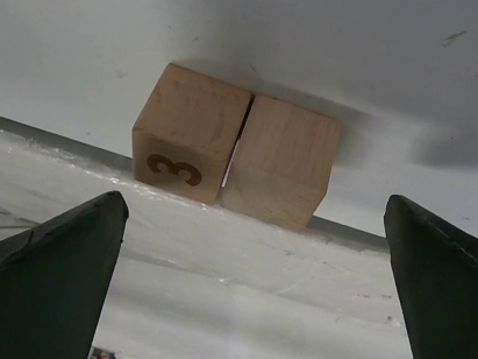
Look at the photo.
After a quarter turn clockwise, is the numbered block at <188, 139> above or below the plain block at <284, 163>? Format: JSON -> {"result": "above"}
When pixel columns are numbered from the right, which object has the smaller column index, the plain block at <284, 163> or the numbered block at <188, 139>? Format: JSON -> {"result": "the plain block"}
